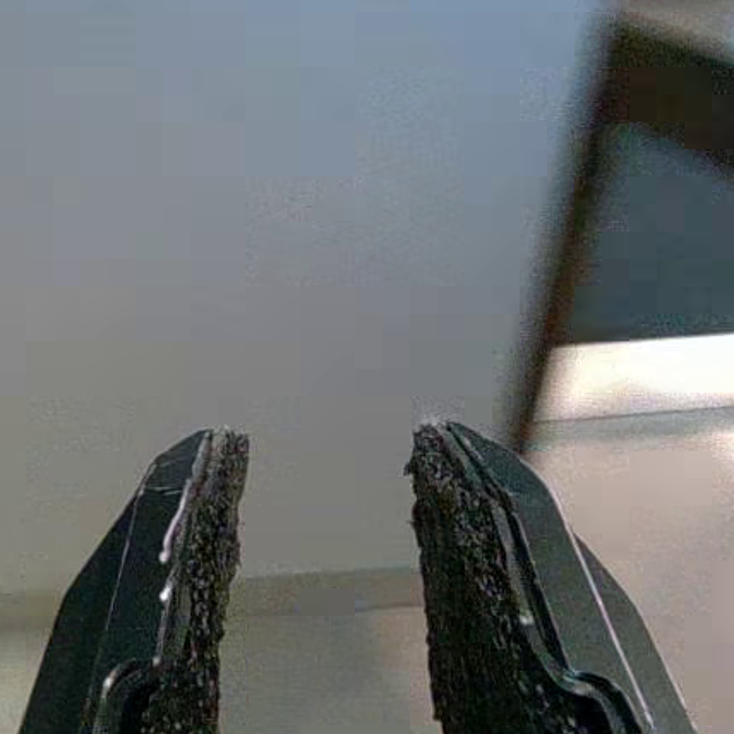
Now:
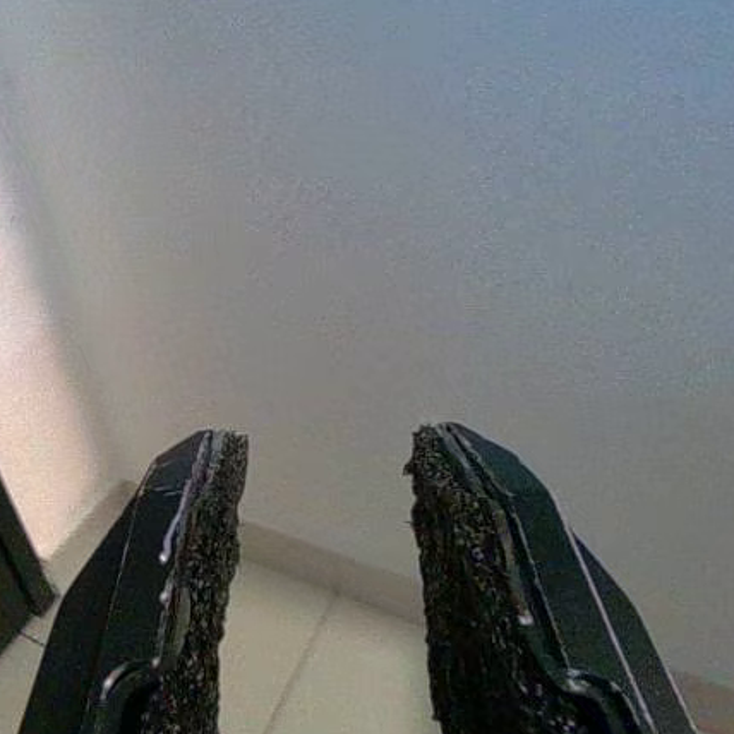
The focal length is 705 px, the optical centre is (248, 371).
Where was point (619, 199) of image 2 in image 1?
[337, 129]
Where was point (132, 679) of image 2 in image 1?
on the gripper
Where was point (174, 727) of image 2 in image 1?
on the gripper
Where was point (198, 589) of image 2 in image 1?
on the gripper
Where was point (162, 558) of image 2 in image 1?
on the gripper
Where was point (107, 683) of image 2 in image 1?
on the gripper
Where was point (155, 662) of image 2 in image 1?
on the gripper
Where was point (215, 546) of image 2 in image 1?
on the gripper
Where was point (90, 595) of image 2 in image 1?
on the gripper
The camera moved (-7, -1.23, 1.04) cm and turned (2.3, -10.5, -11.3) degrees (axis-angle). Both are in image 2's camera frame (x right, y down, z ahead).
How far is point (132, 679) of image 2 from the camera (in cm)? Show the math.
Match in image 1: it moves with the camera, so can't triangulate
Depth ≈ 6.7 cm
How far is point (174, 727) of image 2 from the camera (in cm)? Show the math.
Match in image 1: it moves with the camera, so can't triangulate
Depth ≈ 7.5 cm
